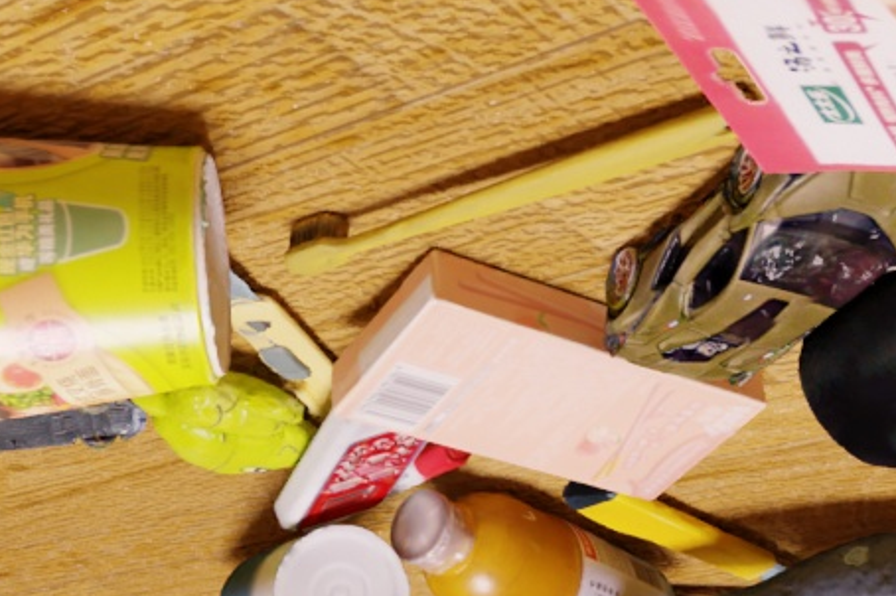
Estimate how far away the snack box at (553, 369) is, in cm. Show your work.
Opposite edges: (364, 328), (724, 443)
Real size across the line of sight ≈ 15.2 cm
Size in the image = √((724 − 364)² + (443 − 328)²) = 378 px
Focal length ≈ 1810 px
Depth = focal length × real size / size in the image = 1810 × 15.2 / 378 = 72.8 cm
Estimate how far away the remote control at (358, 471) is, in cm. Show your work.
Opposite edges: (358, 420), (290, 530)
Real size across the line of sight ≈ 5.7 cm
Size in the image = √((358 − 290)² + (530 − 420)²) = 129 px
Depth = focal length × real size / size in the image = 1810 × 5.7 / 129 = 80.0 cm
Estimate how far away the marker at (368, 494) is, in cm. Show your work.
Opposite edges: (293, 527), (465, 451)
Real size across the line of sight ≈ 9.2 cm
Size in the image = √((465 − 293)² + (527 − 451)²) = 188 px
Depth = focal length × real size / size in the image = 1810 × 9.2 / 188 = 88.6 cm
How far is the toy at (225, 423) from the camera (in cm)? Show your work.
Opposite edges: (151, 425), (305, 410)
Real size across the line of sight ≈ 6.8 cm
Size in the image = √((305 − 151)² + (425 − 410)²) = 155 px
Depth = focal length × real size / size in the image = 1810 × 6.8 / 155 = 79.4 cm
